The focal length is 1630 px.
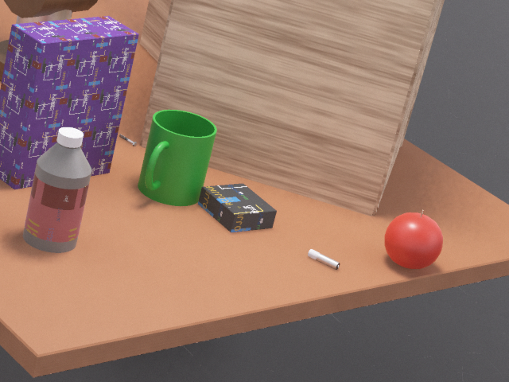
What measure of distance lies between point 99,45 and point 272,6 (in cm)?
25.9

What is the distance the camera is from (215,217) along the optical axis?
217.6 centimetres

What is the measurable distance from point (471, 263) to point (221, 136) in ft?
1.288

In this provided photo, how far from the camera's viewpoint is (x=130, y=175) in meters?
2.242

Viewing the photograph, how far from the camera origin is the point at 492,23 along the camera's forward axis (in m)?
5.462

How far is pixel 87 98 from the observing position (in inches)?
84.12

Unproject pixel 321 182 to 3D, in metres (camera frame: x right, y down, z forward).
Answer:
(0.095, -0.012, 2.300)

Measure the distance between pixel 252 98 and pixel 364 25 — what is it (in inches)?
7.59

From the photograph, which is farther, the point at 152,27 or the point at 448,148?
the point at 448,148

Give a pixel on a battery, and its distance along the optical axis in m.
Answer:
[324, 259], 2.126 m

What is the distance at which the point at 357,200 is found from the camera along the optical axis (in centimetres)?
229.9

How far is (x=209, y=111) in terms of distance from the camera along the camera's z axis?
2296 mm

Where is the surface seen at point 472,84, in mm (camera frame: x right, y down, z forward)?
(646, -315, 4838)

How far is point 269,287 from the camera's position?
2036mm

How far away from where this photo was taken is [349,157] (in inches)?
89.69

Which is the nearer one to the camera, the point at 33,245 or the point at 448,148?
the point at 33,245

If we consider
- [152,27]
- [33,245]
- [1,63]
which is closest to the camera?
[33,245]

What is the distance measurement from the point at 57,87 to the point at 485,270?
0.643m
